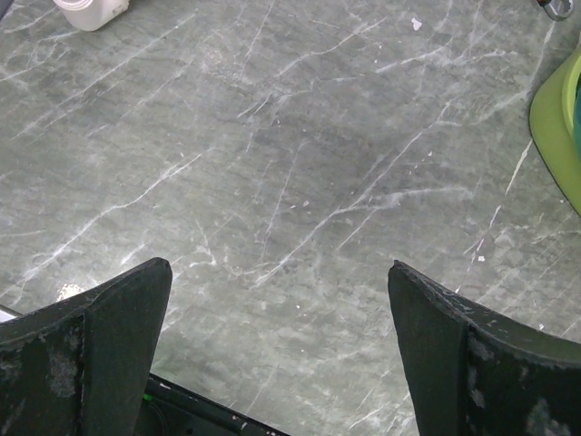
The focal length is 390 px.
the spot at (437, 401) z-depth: 97 mm
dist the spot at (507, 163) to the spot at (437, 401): 405 mm
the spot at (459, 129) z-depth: 419 mm
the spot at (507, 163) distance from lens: 430 mm
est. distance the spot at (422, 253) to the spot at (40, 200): 371 mm
